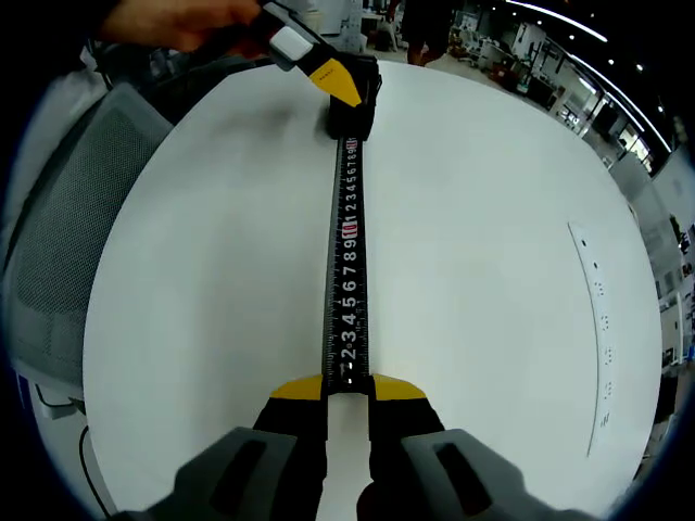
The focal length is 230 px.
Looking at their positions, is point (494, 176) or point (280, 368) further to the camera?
point (494, 176)

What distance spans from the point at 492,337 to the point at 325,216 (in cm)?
15.4

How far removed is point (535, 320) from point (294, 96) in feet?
1.292

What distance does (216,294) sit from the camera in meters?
0.143

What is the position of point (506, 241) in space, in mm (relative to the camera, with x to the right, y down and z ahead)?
(138, -24, 170)

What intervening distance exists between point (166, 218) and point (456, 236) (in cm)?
26.6

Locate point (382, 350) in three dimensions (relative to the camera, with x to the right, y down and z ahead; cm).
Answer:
(1.9, 5.0, 13.4)

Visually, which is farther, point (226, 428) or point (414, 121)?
point (414, 121)

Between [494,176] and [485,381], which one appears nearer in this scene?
[485,381]

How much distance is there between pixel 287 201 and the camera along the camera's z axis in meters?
0.175

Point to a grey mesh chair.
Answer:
(76,250)

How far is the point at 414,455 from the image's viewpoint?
4.8 cm

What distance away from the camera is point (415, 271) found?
15.5 cm

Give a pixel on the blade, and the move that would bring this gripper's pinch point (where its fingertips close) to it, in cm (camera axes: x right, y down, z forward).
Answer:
(348, 262), offset (-0.6, -6.6, 1.2)

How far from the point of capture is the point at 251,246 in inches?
6.22

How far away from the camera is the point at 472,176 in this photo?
19.9 centimetres

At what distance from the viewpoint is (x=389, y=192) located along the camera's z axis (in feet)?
0.598

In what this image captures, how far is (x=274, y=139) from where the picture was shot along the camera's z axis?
8.27 inches

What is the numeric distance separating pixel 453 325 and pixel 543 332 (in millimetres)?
95

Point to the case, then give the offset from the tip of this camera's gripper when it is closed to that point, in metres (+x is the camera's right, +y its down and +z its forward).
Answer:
(348, 122), offset (-0.008, -0.201, 0.061)
